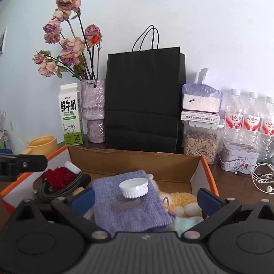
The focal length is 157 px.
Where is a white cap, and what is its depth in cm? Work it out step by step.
Pixel: (133, 188)
Opposite edges: (120, 190), (147, 186)
Size in pixels = √((147 - 120)² + (190 - 186)²) = 27 px
Real size ≈ 3.8 cm
Distance from the camera = focal length · real size / size in pixels = 157 · 3.8 / 27 = 22.1 cm
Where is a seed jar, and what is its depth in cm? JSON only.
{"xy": [201, 145], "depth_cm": 42.2}
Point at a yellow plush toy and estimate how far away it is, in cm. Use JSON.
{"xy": [183, 203], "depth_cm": 21.3}
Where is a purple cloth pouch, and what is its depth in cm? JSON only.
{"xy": [129, 202], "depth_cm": 20.6}
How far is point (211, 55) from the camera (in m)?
0.415
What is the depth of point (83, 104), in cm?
52.5
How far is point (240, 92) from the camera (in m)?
0.402
